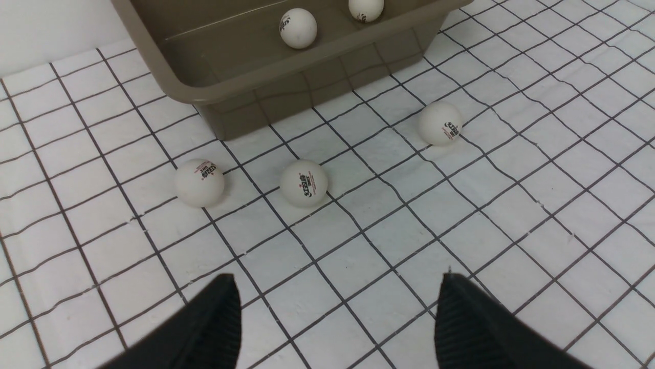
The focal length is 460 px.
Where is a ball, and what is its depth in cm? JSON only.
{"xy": [198, 176], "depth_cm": 36.6}
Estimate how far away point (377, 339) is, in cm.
33.4
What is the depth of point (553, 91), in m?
0.492
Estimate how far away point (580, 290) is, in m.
0.362
